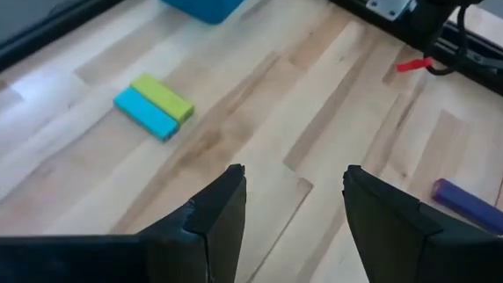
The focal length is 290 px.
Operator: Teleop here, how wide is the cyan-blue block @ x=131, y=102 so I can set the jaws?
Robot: 2.5 centimeters, roughly.
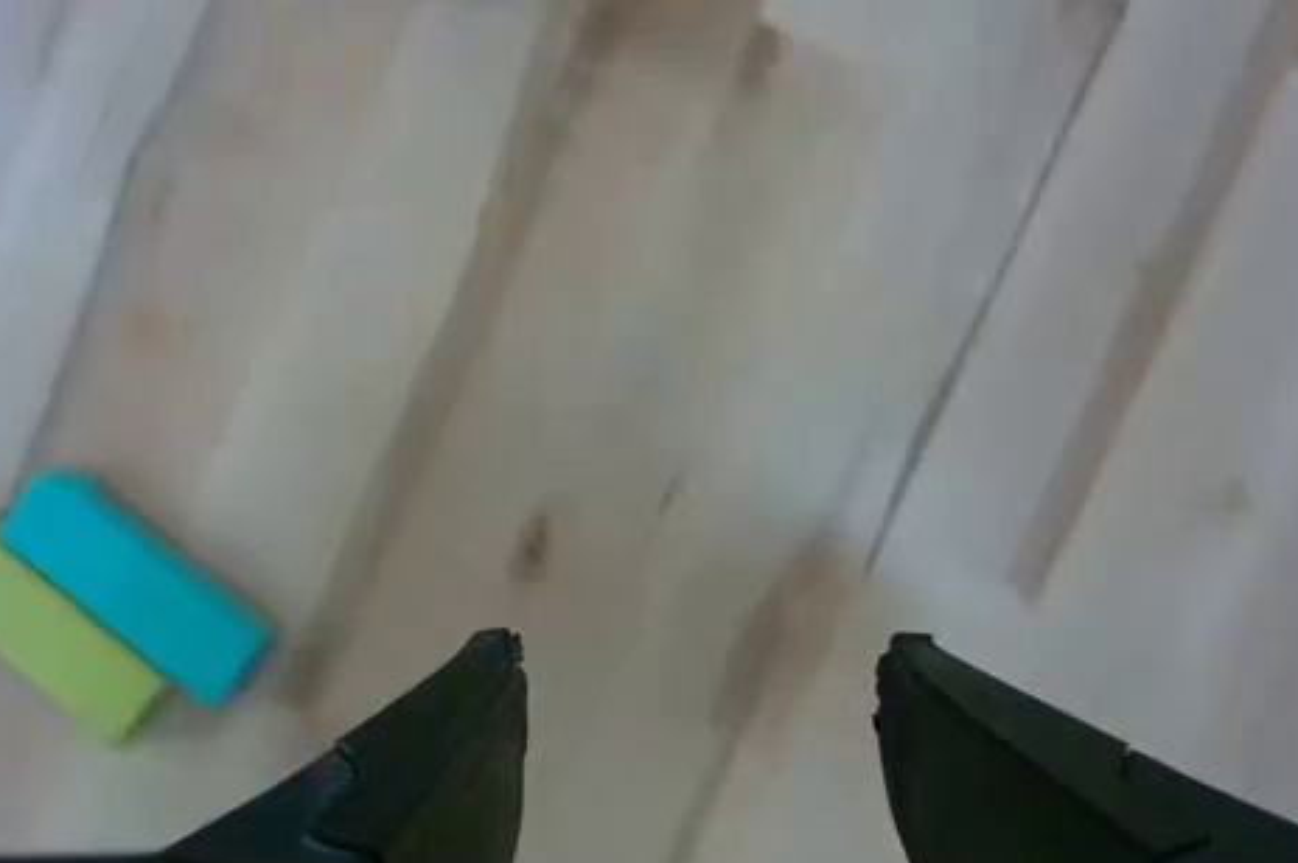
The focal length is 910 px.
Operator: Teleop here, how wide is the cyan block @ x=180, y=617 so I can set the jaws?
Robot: 2.7 centimeters, roughly.
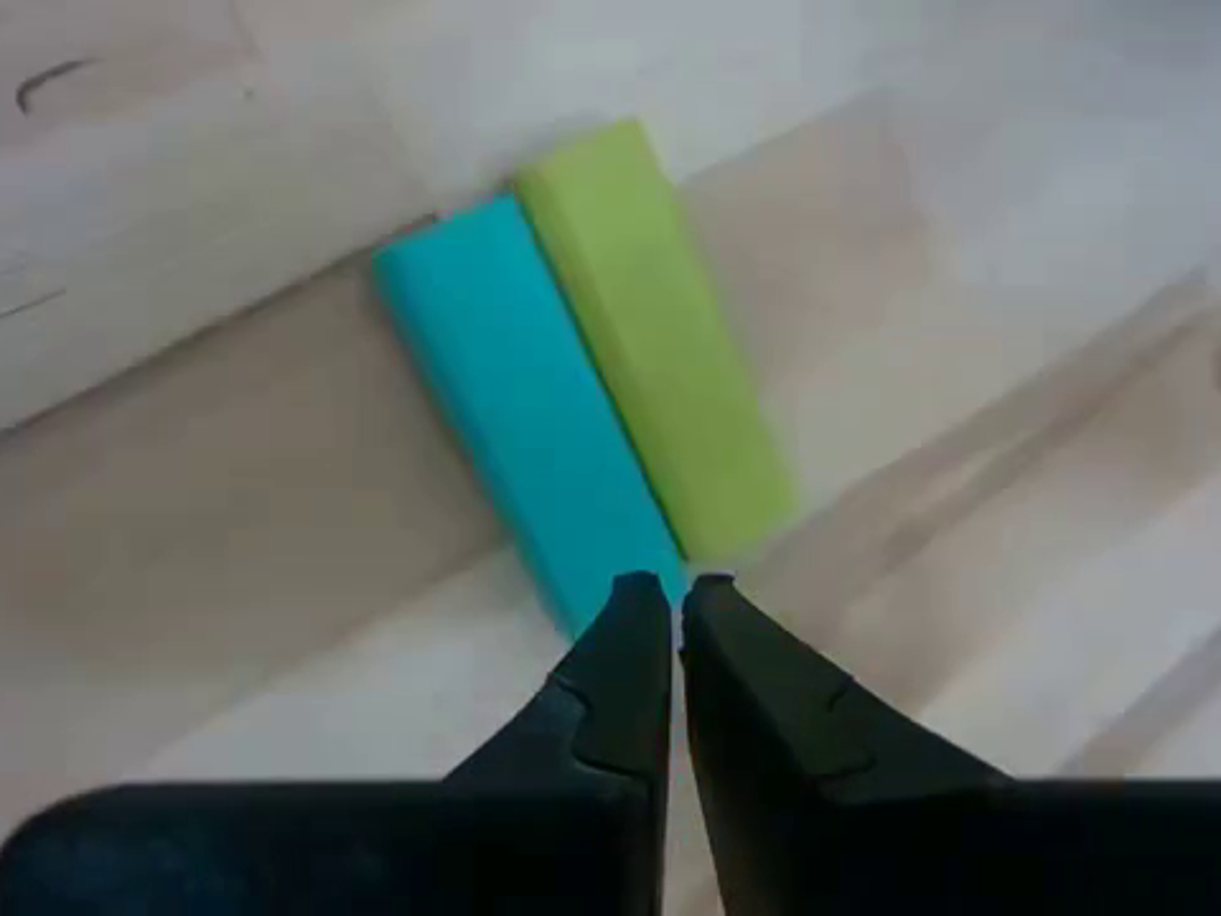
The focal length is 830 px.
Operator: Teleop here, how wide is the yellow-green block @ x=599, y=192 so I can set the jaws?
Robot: 2.3 centimeters, roughly.
